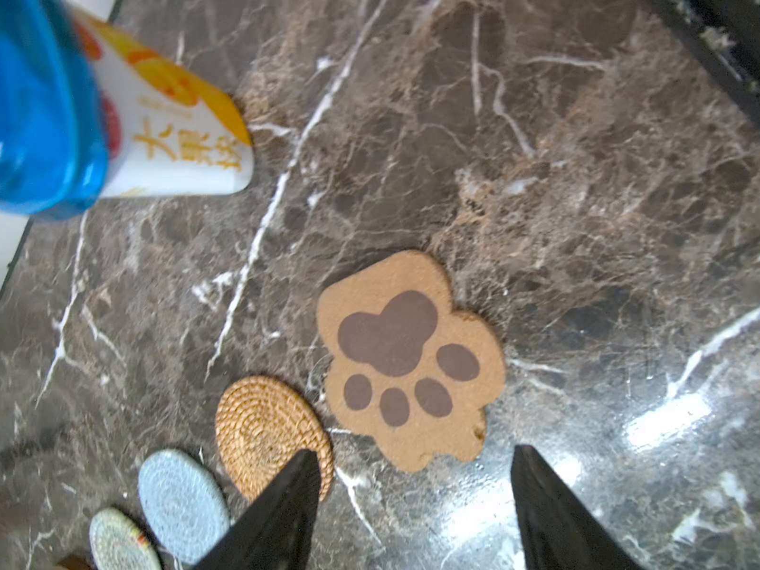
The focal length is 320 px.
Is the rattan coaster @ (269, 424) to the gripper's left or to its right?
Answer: left
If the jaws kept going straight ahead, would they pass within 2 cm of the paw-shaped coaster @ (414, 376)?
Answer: No
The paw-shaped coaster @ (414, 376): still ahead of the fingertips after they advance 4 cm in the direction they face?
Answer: Yes
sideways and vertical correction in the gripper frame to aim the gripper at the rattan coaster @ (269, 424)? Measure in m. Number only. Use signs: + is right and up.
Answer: [-0.109, -0.105]
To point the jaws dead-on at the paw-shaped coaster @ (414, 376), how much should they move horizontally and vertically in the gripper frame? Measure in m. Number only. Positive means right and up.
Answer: [-0.001, -0.044]
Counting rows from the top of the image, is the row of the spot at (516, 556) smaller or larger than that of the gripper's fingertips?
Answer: Larger
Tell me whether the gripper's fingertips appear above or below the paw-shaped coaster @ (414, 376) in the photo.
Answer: Below
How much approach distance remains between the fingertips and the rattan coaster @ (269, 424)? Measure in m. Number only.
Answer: 0.105
